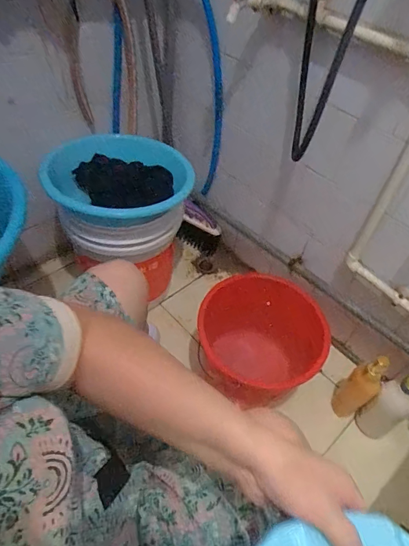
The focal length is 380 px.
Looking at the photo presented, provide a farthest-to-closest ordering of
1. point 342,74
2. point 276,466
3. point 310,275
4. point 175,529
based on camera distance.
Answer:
point 310,275, point 342,74, point 175,529, point 276,466

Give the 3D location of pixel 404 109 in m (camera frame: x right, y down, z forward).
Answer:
(0.369, -0.302, 0.701)

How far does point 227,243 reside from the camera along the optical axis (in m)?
1.214

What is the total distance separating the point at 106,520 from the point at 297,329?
0.590 meters

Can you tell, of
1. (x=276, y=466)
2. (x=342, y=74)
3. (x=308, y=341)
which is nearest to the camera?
(x=276, y=466)

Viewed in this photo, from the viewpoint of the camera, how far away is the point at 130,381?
1.120ft

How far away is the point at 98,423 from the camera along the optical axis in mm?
470

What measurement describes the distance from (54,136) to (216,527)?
1.048 meters

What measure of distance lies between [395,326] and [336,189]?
1.161ft

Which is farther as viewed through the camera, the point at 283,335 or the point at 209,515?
the point at 283,335

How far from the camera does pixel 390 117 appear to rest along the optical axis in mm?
729

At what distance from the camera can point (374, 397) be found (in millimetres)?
888

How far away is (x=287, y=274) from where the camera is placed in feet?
3.516

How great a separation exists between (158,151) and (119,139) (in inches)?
4.04

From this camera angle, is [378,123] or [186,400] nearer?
[186,400]

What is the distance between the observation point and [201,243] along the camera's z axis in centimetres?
125.7

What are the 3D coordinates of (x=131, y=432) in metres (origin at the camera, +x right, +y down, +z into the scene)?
(-0.090, 0.198, 0.473)

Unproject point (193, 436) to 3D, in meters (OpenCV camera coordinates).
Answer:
(-0.009, 0.136, 0.317)

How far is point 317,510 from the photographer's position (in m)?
0.288

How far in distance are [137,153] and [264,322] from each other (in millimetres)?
519

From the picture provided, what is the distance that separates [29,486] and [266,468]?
0.172 metres

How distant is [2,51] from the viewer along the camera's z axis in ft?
2.584

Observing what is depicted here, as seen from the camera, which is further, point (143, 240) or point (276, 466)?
point (143, 240)
